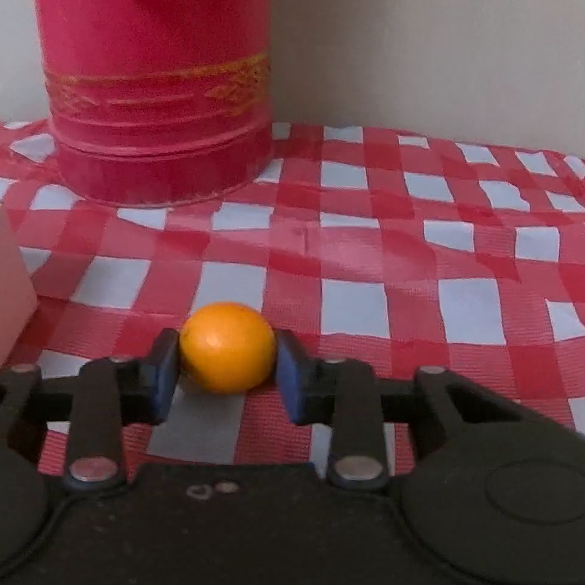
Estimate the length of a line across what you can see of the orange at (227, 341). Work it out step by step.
True size ≈ 2.9 cm
Endpoints: (227, 302), (227, 393)
Apparent size = 393 − 302 = 91 px
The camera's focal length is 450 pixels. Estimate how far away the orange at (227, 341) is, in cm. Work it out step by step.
Depth = focal length × true size ÷ apparent size = 450 × 2.9 ÷ 91 = 14.3 cm
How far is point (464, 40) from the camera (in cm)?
30.6
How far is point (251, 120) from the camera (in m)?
0.262
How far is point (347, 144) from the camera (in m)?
0.315
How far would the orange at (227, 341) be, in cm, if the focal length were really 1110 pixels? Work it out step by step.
Depth = focal length × true size ÷ apparent size = 1110 × 2.9 ÷ 91 = 35.4 cm
